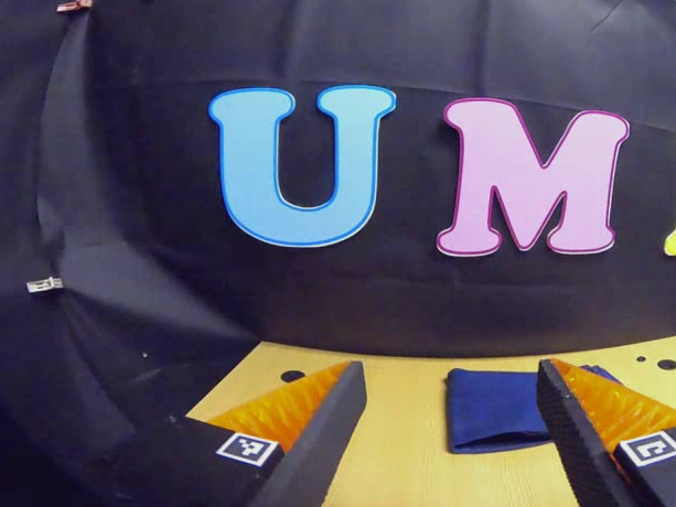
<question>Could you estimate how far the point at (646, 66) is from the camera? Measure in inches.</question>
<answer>15.4</answer>
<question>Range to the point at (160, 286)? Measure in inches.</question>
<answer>31.5</answer>
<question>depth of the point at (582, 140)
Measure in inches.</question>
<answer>18.8</answer>
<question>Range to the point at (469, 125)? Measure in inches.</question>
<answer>20.7</answer>
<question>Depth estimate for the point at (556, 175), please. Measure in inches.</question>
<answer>20.2</answer>
